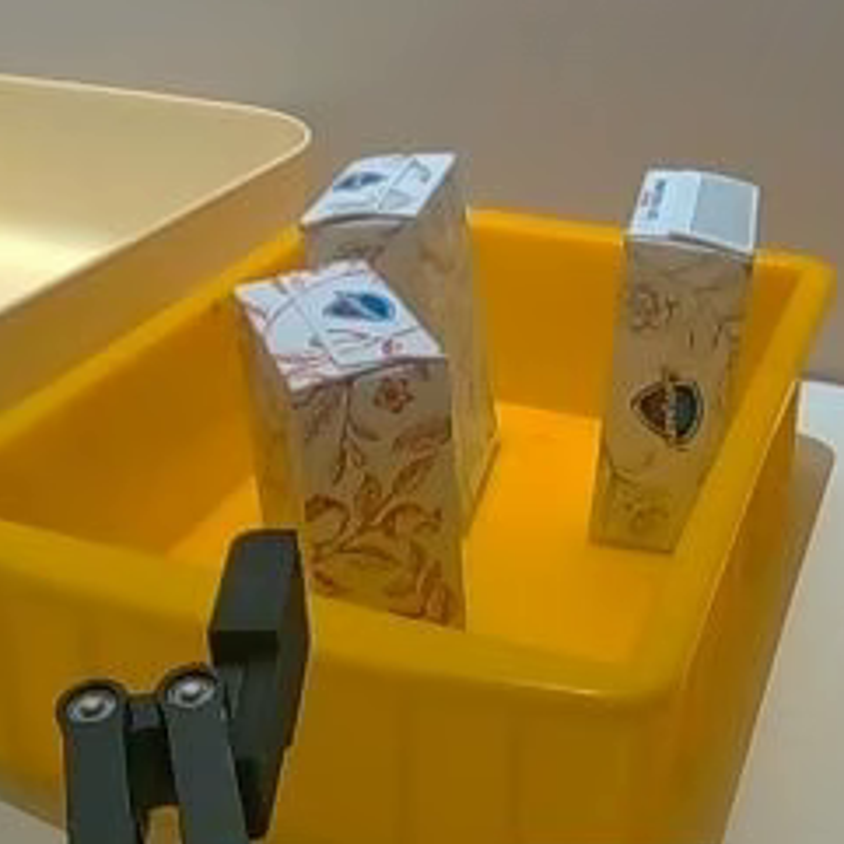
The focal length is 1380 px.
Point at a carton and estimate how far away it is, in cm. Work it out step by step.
Position in the image: (691, 236)
Opposite edges: (652, 549), (699, 173)
Size in pixels = √((699 - 652)² + (549 - 173)²) = 379 px
True size ≈ 11.1 cm
Distance from the camera = focal length × true size / size in pixels = 1380 × 11.1 / 379 = 40.4 cm
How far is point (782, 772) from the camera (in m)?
0.335
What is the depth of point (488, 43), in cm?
53.6
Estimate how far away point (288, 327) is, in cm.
31.1
